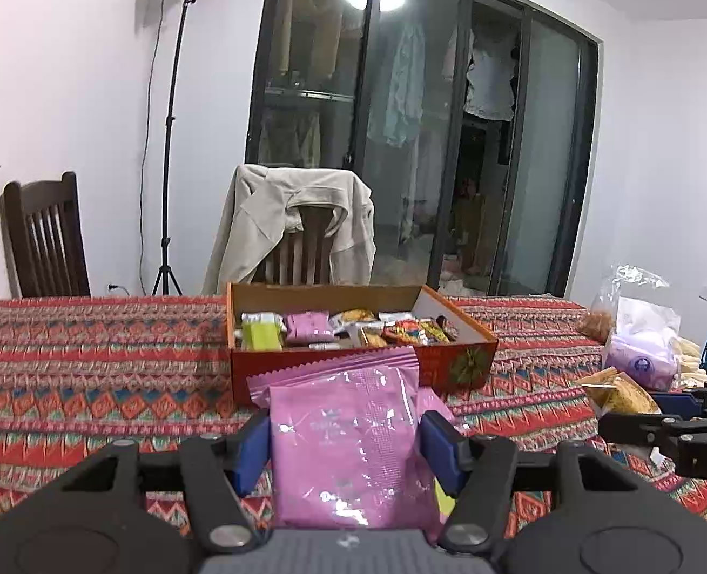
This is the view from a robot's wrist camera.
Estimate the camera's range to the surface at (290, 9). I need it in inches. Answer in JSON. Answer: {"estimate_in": 70.7}
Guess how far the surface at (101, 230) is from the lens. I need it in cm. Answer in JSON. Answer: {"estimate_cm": 124.1}
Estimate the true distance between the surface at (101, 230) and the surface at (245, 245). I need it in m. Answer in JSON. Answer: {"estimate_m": 0.558}
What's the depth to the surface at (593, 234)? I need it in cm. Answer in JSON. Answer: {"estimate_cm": 254.0}
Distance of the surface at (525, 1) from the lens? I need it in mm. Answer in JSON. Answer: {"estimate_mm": 1937}
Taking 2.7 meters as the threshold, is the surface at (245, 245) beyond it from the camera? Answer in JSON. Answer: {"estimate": false}
